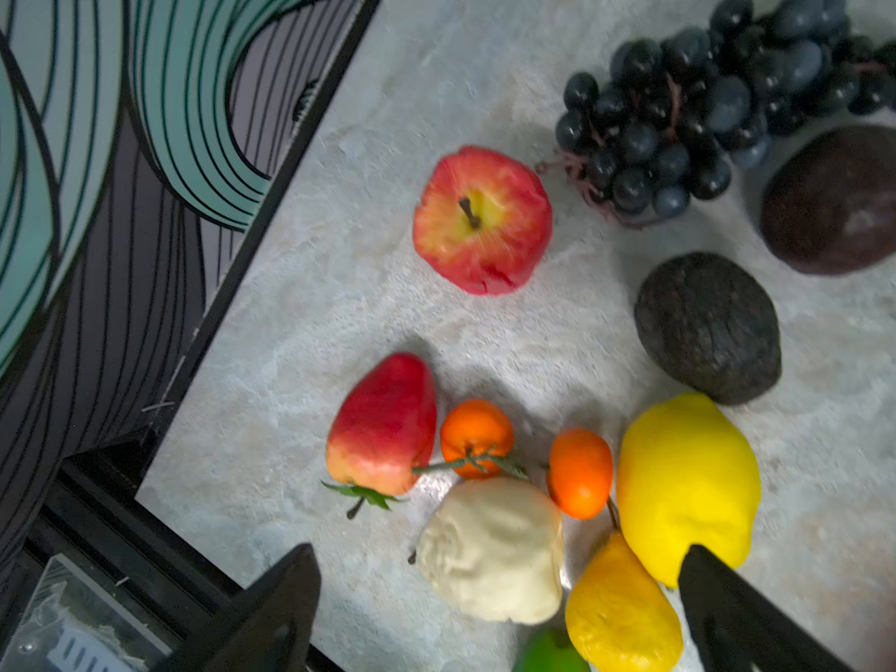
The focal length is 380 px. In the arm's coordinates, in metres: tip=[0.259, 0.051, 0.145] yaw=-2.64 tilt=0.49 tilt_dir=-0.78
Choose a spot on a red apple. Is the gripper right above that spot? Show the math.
Red apple: pixel (481, 222)
Spot straight below the gripper: (529, 433)
Error right in the picture ≈ -0.017 m
Error up in the picture ≈ 0.103 m
Picture right, in the arm's axes = (cos(yaw), sin(yaw)) = (cos(-2.64), sin(-2.64)) = (-0.877, -0.481)
Picture up, in the arm's axes = (-sin(yaw), cos(yaw)) = (0.481, -0.877)
Move = error right × picture right + error up × picture up = -0.017 × (-0.877, -0.481) + 0.103 × (0.481, -0.877) = (0.064, -0.082) m
Goal = tip + move = (0.259, 0.051) + (0.064, -0.082) = (0.323, -0.031) m
Distance to move = √(0.064² + (-0.082)²) = 0.104 m
Lined up (within 0.02 m)? 0.104 ≥ 0.02, so no
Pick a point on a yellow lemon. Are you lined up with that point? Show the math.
Yellow lemon: pixel (687, 460)
Spot straight below the gripper: (529, 433)
Error right in the picture ≈ 0.075 m
Error up in the picture ≈ 0.002 m
Picture right, in the arm's axes = (cos(yaw), sin(yaw)) = (cos(-2.64), sin(-2.64)) = (-0.877, -0.481)
Picture up, in the arm's axes = (-sin(yaw), cos(yaw)) = (0.481, -0.877)
Move = error right × picture right + error up × picture up = 0.075 × (-0.877, -0.481) + 0.002 × (0.481, -0.877) = (-0.065, -0.038) m
Goal = tip + move = (0.259, 0.051) + (-0.065, -0.038) = (0.194, 0.013) m
Distance to move = √((-0.065)² + (-0.038)²) = 0.075 m
Lined up (within 0.02 m)? 0.075 ≥ 0.02, so no
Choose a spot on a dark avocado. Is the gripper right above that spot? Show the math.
Dark avocado: pixel (705, 318)
Spot straight below the gripper: (529, 433)
Error right in the picture ≈ 0.082 m
Error up in the picture ≈ 0.061 m
Picture right, in the arm's axes = (cos(yaw), sin(yaw)) = (cos(-2.64), sin(-2.64)) = (-0.877, -0.481)
Picture up, in the arm's axes = (-sin(yaw), cos(yaw)) = (0.481, -0.877)
Move = error right × picture right + error up × picture up = 0.082 × (-0.877, -0.481) + 0.061 × (0.481, -0.877) = (-0.043, -0.093) m
Goal = tip + move = (0.259, 0.051) + (-0.043, -0.093) = (0.216, -0.042) m
Distance to move = √((-0.043)² + (-0.093)²) = 0.102 m
Lined up (within 0.02 m)? 0.102 ≥ 0.02, so no
